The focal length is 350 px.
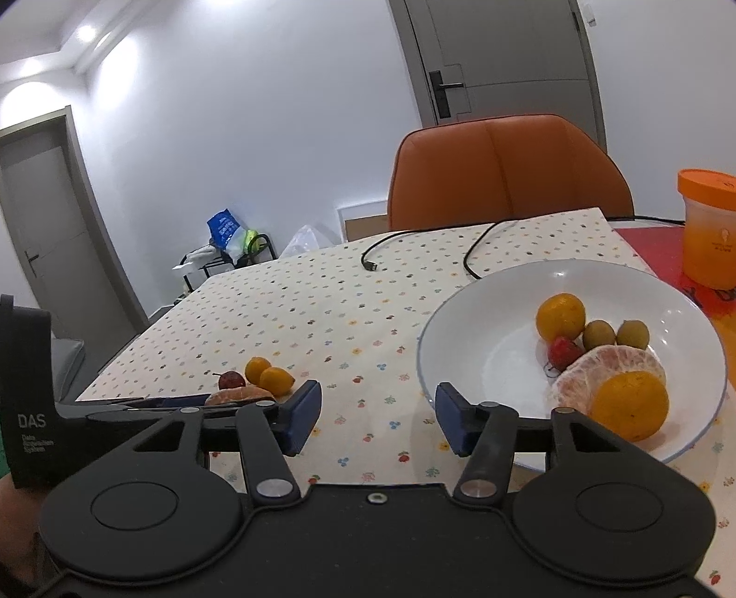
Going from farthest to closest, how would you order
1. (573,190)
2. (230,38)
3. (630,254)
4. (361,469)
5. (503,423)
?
1. (230,38)
2. (573,190)
3. (630,254)
4. (361,469)
5. (503,423)

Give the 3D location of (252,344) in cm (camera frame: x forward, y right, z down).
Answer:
(35.5, -12.3, 4.8)

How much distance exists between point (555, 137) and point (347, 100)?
48.81 inches

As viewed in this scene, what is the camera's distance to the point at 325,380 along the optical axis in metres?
0.268

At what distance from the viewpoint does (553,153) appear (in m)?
0.547

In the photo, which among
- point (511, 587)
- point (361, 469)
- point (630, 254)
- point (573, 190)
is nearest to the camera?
point (511, 587)

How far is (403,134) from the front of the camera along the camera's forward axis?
1522 mm

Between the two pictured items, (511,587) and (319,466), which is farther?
(319,466)

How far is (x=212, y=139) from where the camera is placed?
173.9cm

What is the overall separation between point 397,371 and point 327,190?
1632 millimetres

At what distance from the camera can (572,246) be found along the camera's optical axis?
0.362 meters

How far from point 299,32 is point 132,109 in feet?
4.385

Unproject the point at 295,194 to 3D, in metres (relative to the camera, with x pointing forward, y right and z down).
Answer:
(1.802, -0.396, -0.568)

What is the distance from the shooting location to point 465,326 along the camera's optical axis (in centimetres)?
24.5

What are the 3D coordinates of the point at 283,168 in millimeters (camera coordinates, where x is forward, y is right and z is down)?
(1740, -455, -702)

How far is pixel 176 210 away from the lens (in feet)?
6.708

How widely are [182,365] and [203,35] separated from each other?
205.9 cm

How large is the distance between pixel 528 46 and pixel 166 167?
2196mm

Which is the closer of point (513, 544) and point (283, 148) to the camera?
point (513, 544)

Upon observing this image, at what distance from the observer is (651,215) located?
969 millimetres

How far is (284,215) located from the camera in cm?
187.9

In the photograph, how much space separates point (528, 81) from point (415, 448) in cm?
163.6
